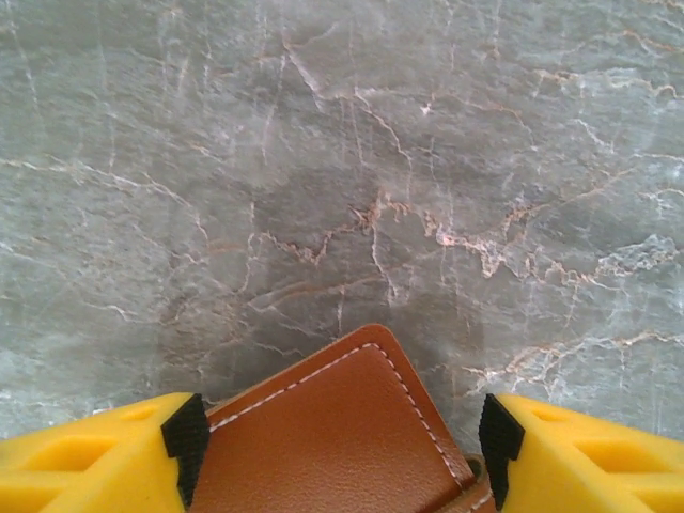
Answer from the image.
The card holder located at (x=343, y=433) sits 5 millimetres from the gripper's fingertips.
